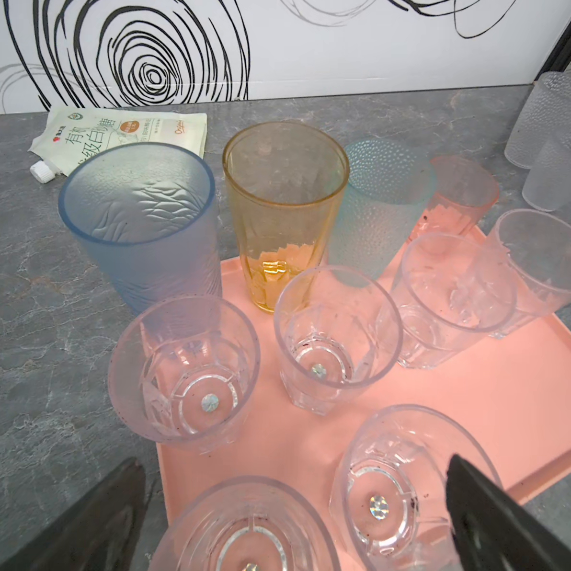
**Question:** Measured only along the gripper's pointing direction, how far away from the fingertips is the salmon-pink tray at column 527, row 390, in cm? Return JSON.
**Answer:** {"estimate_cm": 15.8}

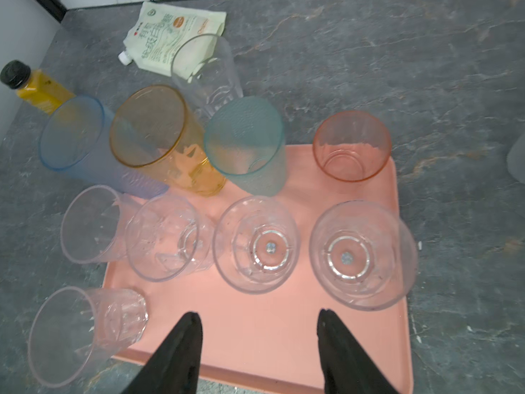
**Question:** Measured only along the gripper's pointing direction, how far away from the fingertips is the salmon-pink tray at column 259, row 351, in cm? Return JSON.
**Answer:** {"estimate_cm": 10.4}

